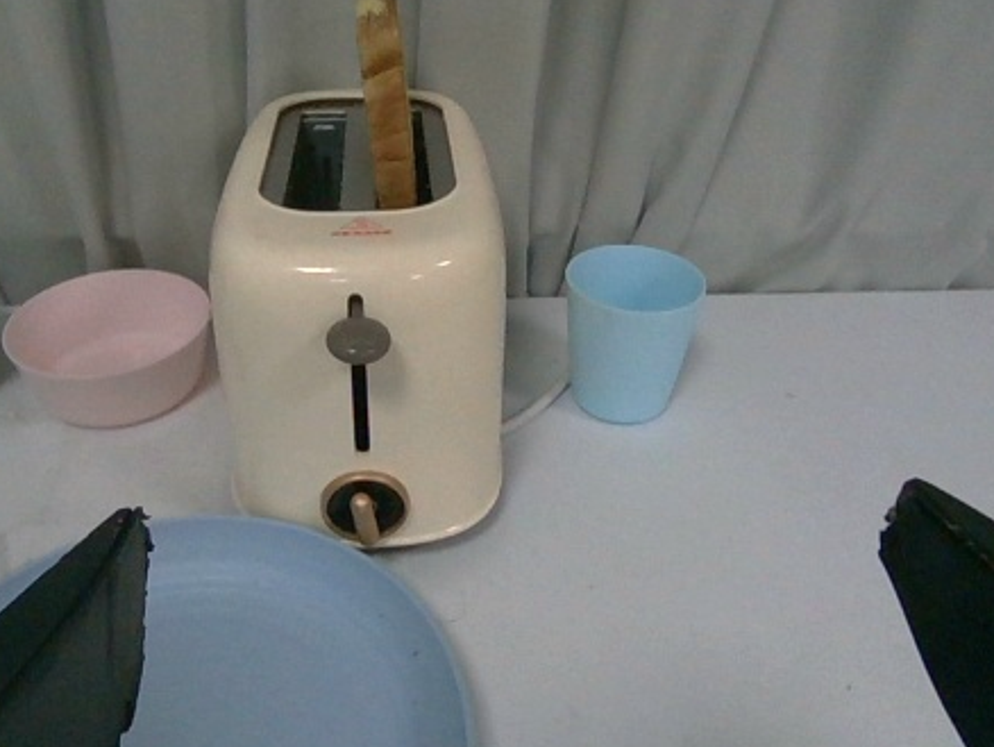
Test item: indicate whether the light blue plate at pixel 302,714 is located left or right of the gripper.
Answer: left
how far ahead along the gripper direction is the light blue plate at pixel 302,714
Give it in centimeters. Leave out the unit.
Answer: 15.5
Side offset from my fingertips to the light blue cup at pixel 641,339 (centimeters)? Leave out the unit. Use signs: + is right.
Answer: 11.5
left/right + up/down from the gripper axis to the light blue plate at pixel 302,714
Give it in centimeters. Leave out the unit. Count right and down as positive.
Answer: -5.0, 25.0
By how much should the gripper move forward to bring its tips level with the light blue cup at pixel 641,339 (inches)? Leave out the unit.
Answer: 13.1
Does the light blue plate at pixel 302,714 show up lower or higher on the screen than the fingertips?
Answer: lower
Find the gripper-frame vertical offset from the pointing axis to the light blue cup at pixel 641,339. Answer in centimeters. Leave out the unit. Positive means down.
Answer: 18.5
